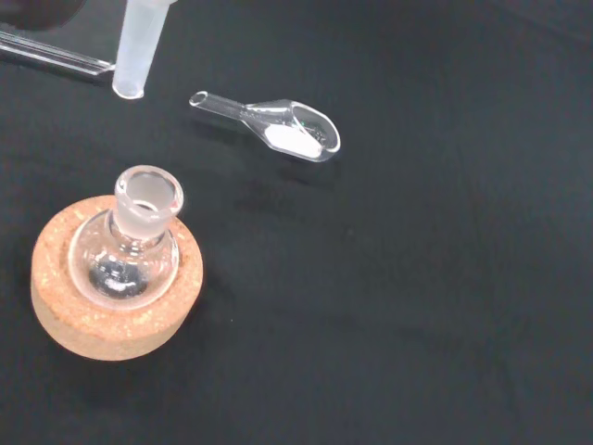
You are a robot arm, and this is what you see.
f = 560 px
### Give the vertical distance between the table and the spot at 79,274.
It's 3.7 centimetres up.

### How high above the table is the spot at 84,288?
It's 3.6 centimetres up.

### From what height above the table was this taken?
The camera is at 28.4 centimetres.

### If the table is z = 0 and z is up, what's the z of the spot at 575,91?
It's 0.0 centimetres up.

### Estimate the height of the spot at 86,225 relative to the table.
Its height is 4.6 centimetres.

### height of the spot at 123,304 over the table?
It's 3.5 centimetres up.

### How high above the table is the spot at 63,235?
It's 3.5 centimetres up.

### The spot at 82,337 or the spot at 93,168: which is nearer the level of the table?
It's the spot at 93,168.

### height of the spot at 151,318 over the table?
Its height is 3.3 centimetres.

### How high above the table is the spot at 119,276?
Its height is 4.1 centimetres.

